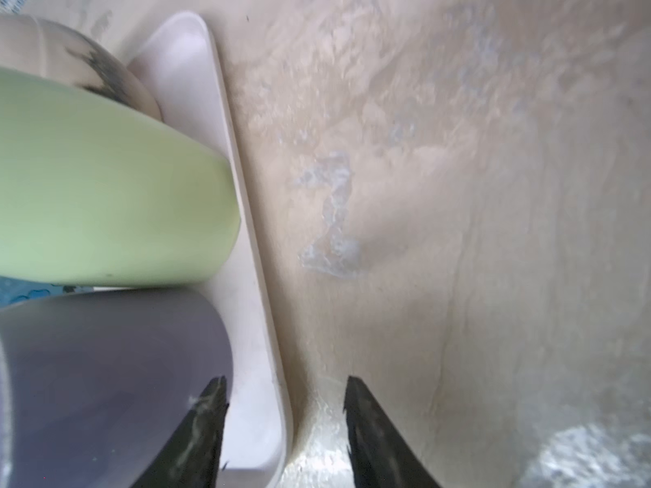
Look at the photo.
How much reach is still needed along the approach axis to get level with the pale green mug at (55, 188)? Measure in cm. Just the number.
2
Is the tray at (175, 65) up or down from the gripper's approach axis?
up
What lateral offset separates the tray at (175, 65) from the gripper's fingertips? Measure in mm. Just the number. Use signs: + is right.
-85
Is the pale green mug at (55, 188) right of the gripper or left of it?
left
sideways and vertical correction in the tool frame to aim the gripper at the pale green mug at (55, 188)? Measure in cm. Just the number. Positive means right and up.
(-7, 6)
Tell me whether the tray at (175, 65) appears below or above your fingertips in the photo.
above
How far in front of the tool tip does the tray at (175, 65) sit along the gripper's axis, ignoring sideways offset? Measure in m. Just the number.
0.17
